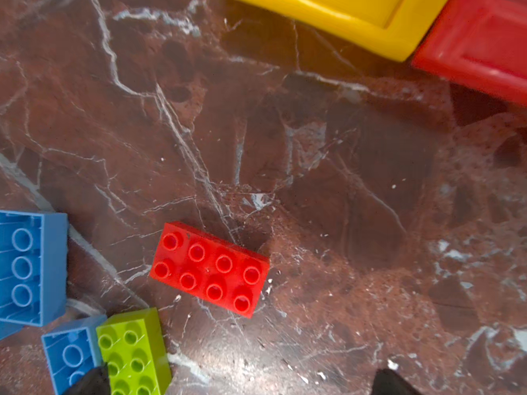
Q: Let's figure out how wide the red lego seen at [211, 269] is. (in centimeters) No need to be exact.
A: 3 cm
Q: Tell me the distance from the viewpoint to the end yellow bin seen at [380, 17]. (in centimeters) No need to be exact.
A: 12 cm
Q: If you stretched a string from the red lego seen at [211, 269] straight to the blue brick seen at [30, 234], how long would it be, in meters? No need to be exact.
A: 0.11 m
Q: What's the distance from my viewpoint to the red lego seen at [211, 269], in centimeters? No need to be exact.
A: 15 cm
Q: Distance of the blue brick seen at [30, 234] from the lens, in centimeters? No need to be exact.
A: 16 cm
